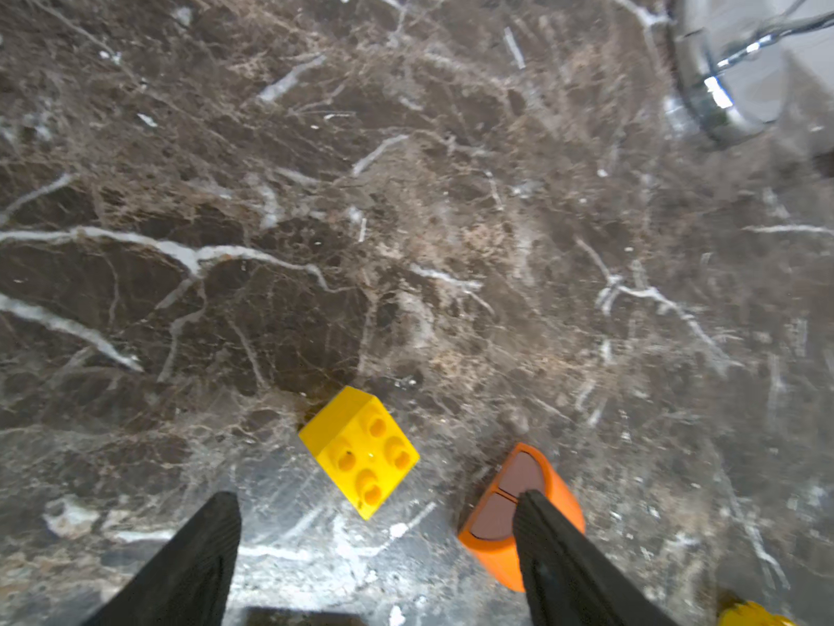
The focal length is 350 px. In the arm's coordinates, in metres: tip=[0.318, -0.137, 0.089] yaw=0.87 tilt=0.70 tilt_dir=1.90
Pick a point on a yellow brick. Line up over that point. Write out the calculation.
Yellow brick: at (355, 442)
Spot straight below the gripper: (335, 472)
Offset right in the image ≈ 0.008 m
Offset up in the image ≈ 0.009 m
Image right, in the arm's axes = (cos(yaw), sin(yaw)) = (cos(0.87), sin(0.87)) = (0.645, 0.764)
Image up, in the arm's axes = (-sin(yaw), cos(yaw)) = (-0.764, 0.645)
Move = offset right × image right + offset up × image up = 0.008 × (0.645, 0.764) + 0.009 × (-0.764, 0.645) = (-0.002, 0.012) m
New position = tip + move = (0.318, -0.137) + (-0.002, 0.012) = (0.316, -0.125) m
Distance to move = √((-0.002)² + 0.012²) = 0.012 m
Already lined up (within 0.02 m)? 0.012 < 0.02, so yes
